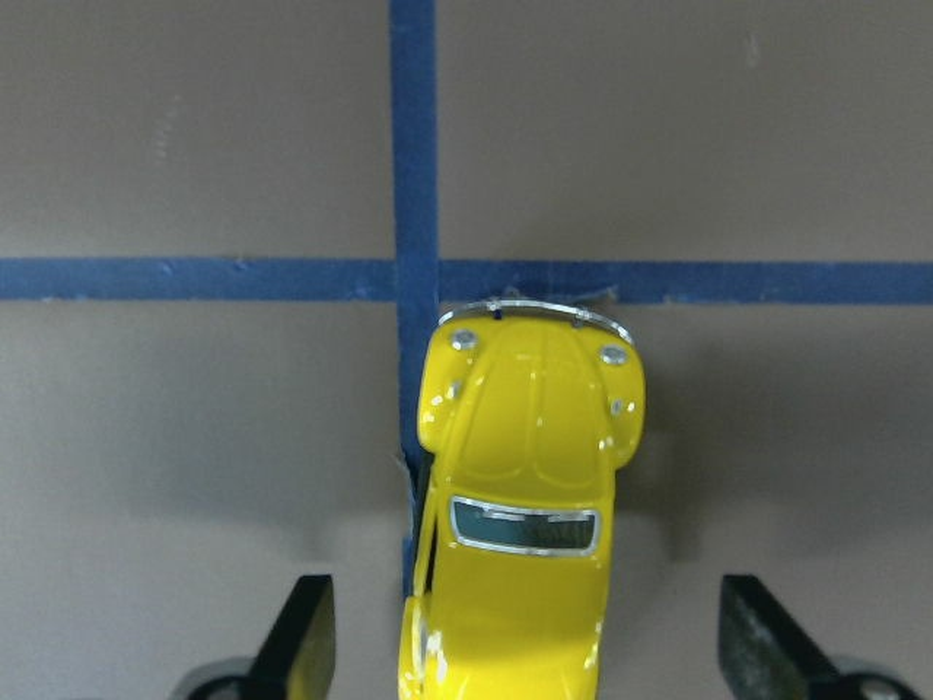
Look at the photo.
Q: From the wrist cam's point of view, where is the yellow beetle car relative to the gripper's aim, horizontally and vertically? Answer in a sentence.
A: To face the yellow beetle car head-on, the hand should translate 0.0 in right and 2.0 in up.
